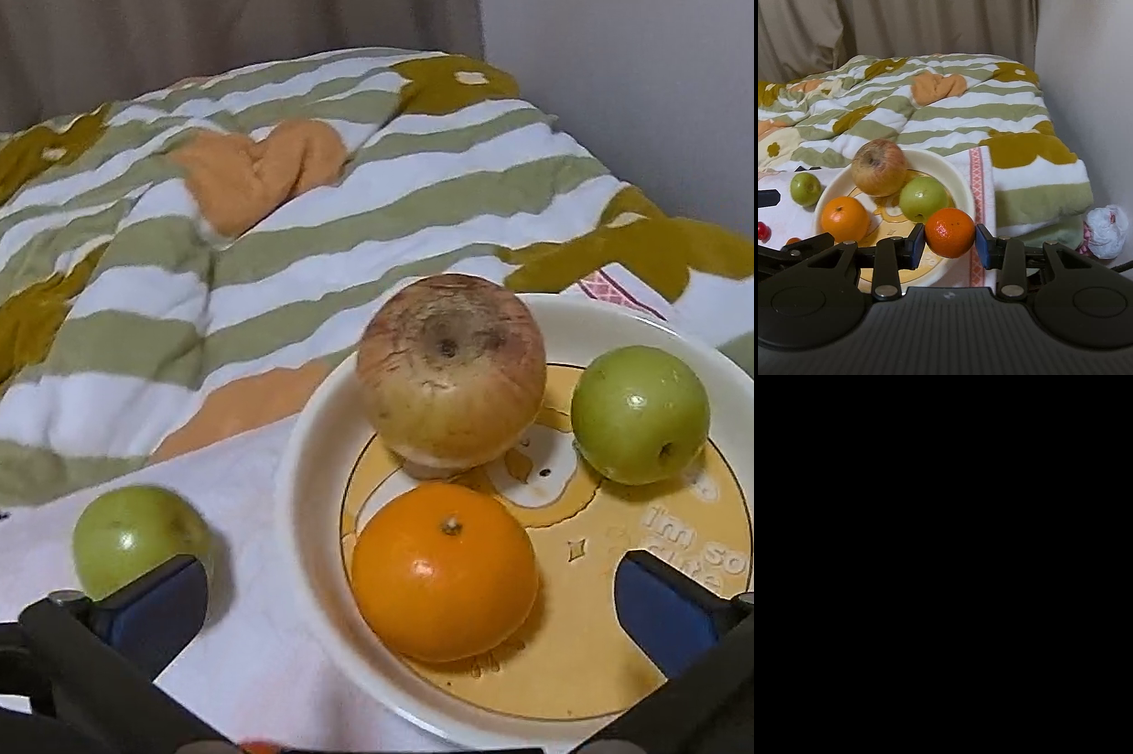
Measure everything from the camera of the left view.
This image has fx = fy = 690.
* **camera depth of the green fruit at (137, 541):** 0.22 metres.
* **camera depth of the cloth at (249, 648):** 0.23 metres.
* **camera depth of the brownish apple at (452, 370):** 0.24 metres.
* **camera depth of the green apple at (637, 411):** 0.24 metres.
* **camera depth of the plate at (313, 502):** 0.25 metres.
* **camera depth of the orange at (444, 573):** 0.20 metres.
